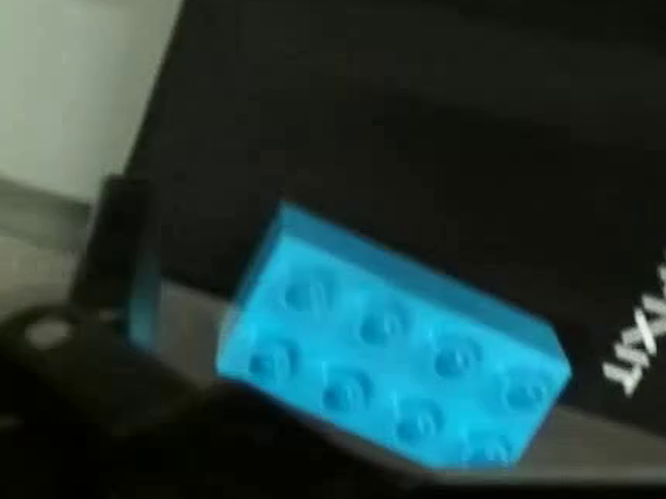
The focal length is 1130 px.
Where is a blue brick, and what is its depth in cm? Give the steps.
Location: (366, 338)
Opposite edges: (243, 284), (542, 419)
Span in the image = √((542 − 243)² + (419 − 284)²) = 328 px
Physical span ≈ 6.8 cm
Distance = focal length × physical span ÷ span in the image = 1130 × 6.8 ÷ 328 = 23.4 cm
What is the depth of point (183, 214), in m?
0.242
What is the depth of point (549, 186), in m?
0.235
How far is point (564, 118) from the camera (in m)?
0.230
